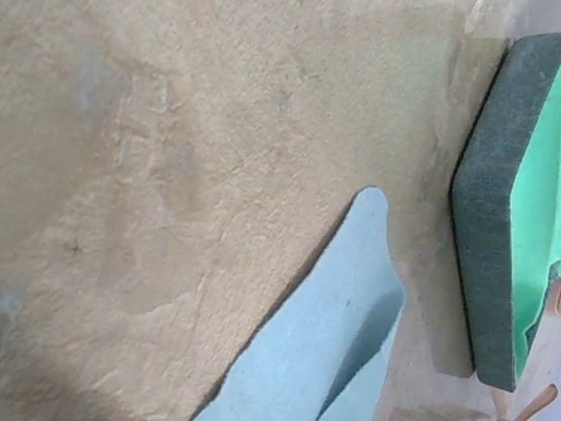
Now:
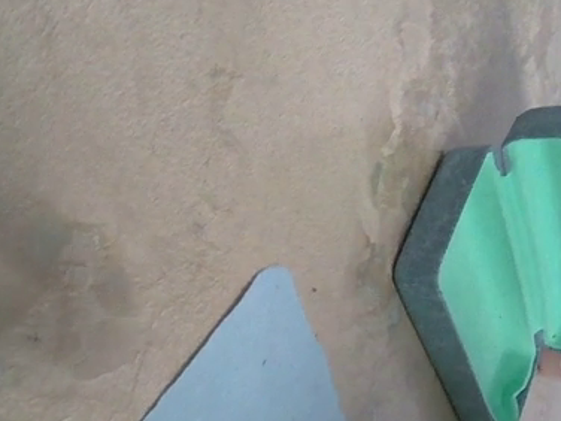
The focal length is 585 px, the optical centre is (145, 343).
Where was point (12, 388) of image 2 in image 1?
[40, 328]
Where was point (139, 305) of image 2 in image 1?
[209, 205]
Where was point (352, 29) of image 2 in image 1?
out of view
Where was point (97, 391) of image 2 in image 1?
[152, 331]
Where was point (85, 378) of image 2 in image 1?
[138, 311]
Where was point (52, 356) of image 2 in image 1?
[97, 277]
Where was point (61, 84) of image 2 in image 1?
out of view
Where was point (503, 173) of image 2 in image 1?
out of view
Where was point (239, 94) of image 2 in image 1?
out of view
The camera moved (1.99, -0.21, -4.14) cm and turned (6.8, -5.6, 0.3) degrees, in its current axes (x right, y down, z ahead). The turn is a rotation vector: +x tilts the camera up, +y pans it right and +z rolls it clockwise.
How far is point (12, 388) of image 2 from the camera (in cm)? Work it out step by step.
Same point in image 1: (40, 328)
Lens distortion: small
Without the rotation = (40, 328) rotated by (-6.8, 5.6, -0.3) degrees = (98, 398)
Parallax in x = 98 - 12 = 86 px
Pixels from centre = 98 - 145 = -47 px
Depth = (focal length * move right - pixels from centre * move ahead) / parallax = (585 * 1.99 - (-47) * (-4.14)) / 86 = (1164.15 - 194.58) / 86 = 969.57 / 86 = 11.3 cm
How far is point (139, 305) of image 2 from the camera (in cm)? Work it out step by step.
Same point in image 1: (209, 205)
Lens distortion: small
Without the rotation = (209, 205) rotated by (-6.8, 5.6, -0.3) degrees = (265, 275)
Parallax in x = 265 - 139 = 126 px
Pixels from centre = 265 - 145 = 120 px
Depth = (focal length * move right - pixels from centre * move ahead) / parallax = (585 * 1.99 - 120 * (-4.14)) / 126 = (1164.15 - (-496.8)) / 126 = 1660.95 / 126 = 13.2 cm
